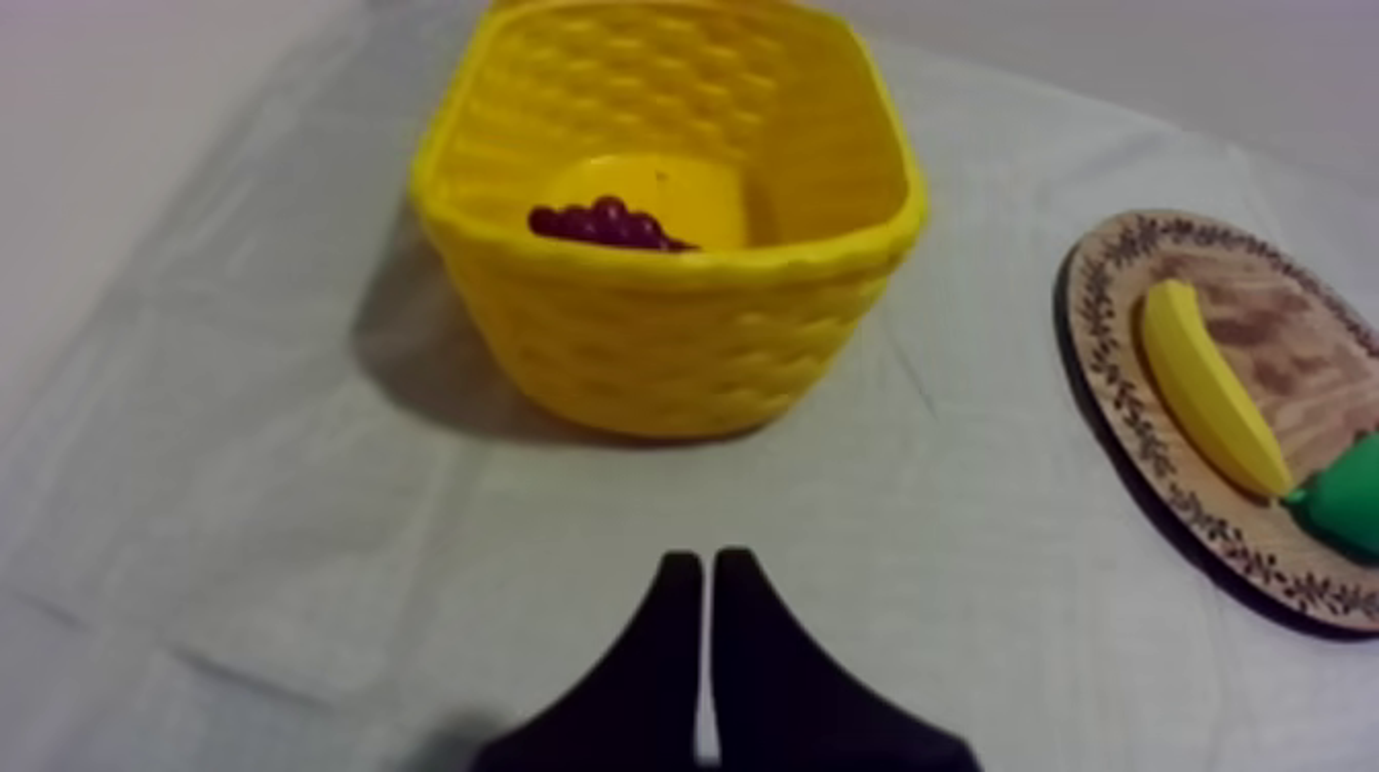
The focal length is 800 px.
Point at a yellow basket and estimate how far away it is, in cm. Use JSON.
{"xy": [667, 358], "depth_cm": 27.6}
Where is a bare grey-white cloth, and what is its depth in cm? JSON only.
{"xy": [247, 514], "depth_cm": 29.1}
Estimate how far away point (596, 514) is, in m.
0.307
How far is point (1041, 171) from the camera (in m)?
0.500
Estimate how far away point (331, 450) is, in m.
0.315
